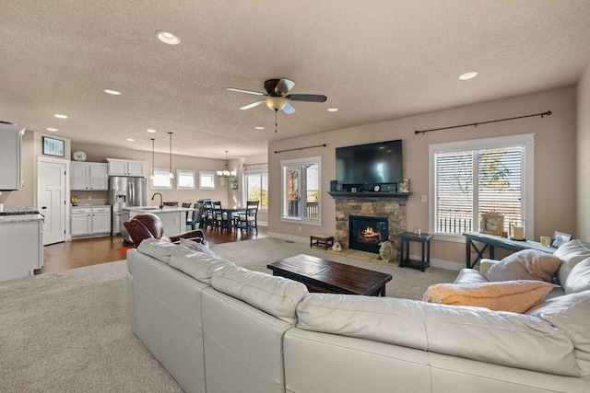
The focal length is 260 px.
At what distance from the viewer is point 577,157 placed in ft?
10.9

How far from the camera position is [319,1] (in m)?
1.87

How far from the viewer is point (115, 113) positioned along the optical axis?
4.62 m

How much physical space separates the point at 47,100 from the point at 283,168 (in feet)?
15.4

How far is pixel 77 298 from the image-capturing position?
315 centimetres

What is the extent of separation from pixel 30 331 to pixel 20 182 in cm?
330

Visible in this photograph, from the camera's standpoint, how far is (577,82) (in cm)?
327

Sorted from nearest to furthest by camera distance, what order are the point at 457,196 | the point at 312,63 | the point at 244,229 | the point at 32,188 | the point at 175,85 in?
the point at 312,63 < the point at 175,85 < the point at 457,196 < the point at 32,188 < the point at 244,229

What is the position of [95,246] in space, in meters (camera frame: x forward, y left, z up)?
(6.09, 4.67, -1.16)

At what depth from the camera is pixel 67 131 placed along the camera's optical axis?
5965 mm

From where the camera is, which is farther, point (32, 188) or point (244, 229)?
point (244, 229)

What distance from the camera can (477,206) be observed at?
13.8 feet

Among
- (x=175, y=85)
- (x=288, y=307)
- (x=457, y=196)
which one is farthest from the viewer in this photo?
(x=457, y=196)

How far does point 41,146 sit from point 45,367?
637 centimetres

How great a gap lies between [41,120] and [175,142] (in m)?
2.72

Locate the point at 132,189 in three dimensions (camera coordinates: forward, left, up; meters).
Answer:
(7.93, 4.95, 0.22)

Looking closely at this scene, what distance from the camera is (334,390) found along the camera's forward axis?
94 centimetres

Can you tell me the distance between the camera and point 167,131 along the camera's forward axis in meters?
5.95

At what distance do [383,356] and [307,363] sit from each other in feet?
0.95

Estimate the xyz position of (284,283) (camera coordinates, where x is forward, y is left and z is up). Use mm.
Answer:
(1234, 50, -415)

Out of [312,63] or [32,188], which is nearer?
[312,63]

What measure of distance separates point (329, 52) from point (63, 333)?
12.0 ft
